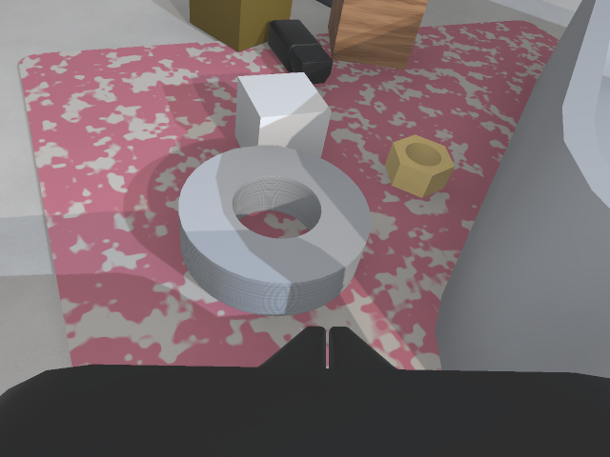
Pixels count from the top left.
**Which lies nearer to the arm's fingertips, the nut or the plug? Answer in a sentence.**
Relative to the fingertips, the closer of the nut and the plug is the nut.

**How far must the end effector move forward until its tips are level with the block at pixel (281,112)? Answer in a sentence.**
Looking down the gripper's axis, the fingertips are behind the block at pixel (281,112) by 2.3in.

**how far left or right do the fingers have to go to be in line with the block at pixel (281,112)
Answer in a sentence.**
The off-center distance of the block at pixel (281,112) from the gripper centerline is 0.8in to the left.

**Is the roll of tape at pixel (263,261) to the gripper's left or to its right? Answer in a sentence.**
In this image, the roll of tape sits on the gripper's left.

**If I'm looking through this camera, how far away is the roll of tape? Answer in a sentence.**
The photo places the roll of tape at a depth of 5.8in.

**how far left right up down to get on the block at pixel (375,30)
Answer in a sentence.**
To center the block at pixel (375,30) on the tool axis, the gripper moves 1.0in to the right and 4.6in up.

